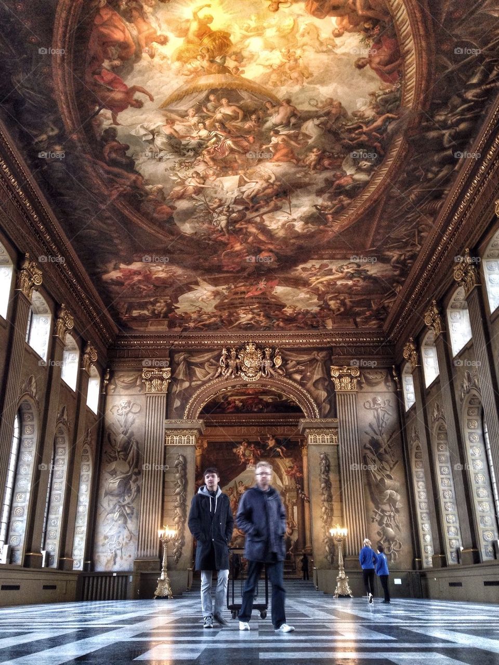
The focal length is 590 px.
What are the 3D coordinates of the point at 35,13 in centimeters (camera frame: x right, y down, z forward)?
(-390, -581, 1085)

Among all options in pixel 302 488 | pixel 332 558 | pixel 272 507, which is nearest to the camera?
pixel 272 507

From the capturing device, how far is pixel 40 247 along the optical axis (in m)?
15.7

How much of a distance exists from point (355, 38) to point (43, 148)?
7.29m

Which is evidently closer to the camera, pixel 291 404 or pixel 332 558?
pixel 332 558

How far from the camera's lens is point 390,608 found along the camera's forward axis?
10.8 metres

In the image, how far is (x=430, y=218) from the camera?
53.7ft

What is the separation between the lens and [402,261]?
1847cm

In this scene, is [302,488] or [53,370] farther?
[302,488]

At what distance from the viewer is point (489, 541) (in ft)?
48.2

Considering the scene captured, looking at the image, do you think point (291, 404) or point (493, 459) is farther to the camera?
point (291, 404)

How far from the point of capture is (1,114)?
40.7 feet

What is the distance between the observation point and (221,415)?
100ft

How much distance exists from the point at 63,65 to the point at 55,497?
471 inches

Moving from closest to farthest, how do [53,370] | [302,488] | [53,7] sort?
[53,7] < [53,370] < [302,488]

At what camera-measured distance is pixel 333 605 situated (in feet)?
39.1

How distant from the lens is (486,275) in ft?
47.0

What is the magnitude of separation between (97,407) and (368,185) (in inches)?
482

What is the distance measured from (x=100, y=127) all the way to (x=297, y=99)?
4496 mm

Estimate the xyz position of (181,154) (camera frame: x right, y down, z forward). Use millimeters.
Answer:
(-1662, -4321, 14461)

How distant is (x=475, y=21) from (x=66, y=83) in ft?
26.5

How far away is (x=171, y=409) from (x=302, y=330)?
227 inches

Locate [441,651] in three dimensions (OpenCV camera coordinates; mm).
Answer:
(1220, 2023, 3777)
